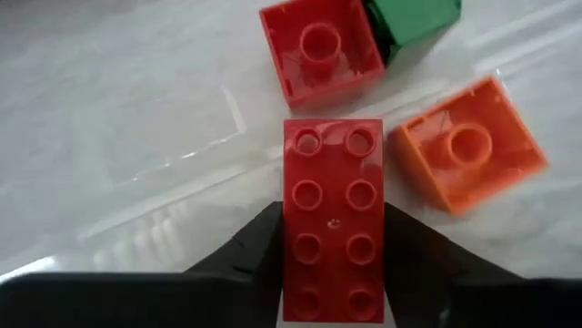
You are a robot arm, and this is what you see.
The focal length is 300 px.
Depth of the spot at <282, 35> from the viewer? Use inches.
Somewhere near 3.7 in.
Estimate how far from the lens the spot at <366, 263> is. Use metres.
Depth: 0.086 m.
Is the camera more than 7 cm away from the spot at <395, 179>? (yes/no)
yes
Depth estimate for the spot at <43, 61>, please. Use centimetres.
It's about 12.6 cm away.
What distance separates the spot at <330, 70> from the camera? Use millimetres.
Its depth is about 91 mm.
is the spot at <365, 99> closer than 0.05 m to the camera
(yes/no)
no
